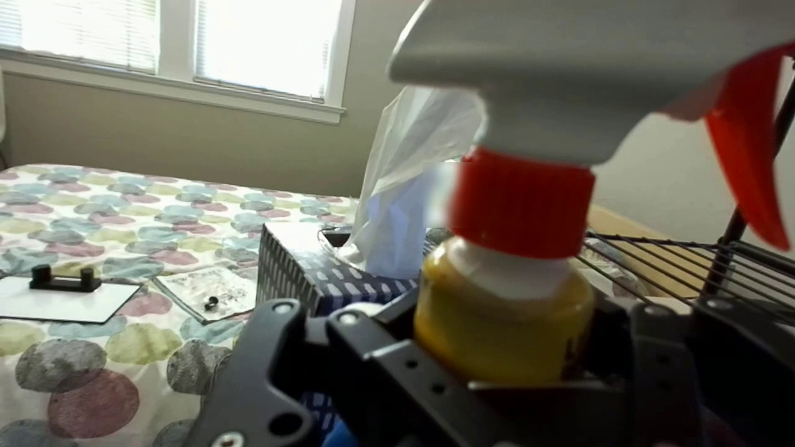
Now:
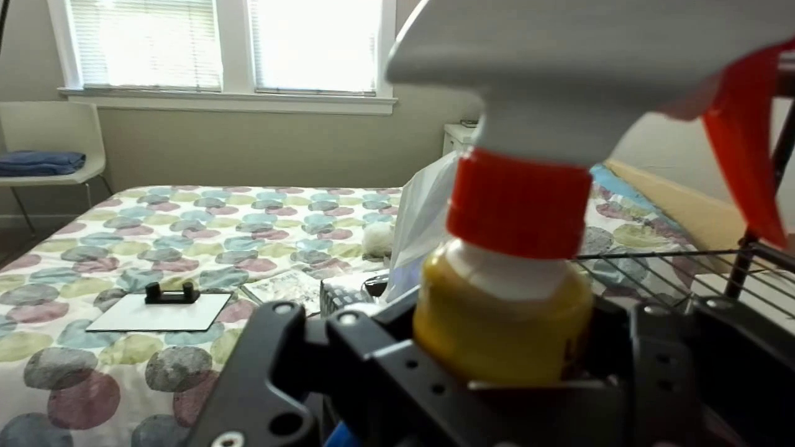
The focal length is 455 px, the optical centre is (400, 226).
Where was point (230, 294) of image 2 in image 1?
[138, 286]
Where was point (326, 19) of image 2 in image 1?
[279, 17]
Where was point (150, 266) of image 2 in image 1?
[43, 247]
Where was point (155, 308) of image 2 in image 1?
[42, 294]
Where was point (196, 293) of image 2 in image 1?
[97, 281]
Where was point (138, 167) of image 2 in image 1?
[45, 145]
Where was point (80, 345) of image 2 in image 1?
out of view
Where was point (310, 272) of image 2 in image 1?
[236, 270]
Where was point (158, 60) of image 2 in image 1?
[85, 31]
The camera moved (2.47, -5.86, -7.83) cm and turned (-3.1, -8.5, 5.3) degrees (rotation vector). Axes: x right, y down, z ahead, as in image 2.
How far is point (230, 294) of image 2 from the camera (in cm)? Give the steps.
Same point in image 1: (138, 286)
Lens distortion: small
With the camera's turn undone = (138, 286) rotated by (3.1, 8.5, -5.3) degrees = (228, 277)
Shift in y = 277 - 294 = -17 px
Pixels from centre = 277 - 226 = 51 px
Depth = (focal length * move down - pixels from centre * move ahead) / shift = (455 * (-5.86) - 51 * (-7.83)) / (-17) = (-2666.3 - (-399.33)) / (-17) = -2266.97 / (-17) = 133.4 cm
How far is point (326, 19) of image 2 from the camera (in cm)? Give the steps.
Same point in image 1: (279, 17)
Lens distortion: small
With the camera's turn undone = (279, 17) rotated by (3.1, 8.5, -5.3) degrees = (327, 3)
Shift in y = 3 - 19 = -16 px
Pixels from centre = 3 - 226 = -223 px
Depth = (focal length * move down - pixels from centre * move ahead) / shift = (455 * (-5.86) - (-223) * (-7.83)) / (-16) = (-2666.3 - 1746.09) / (-16) = -4412.39 / (-16) = 275.8 cm
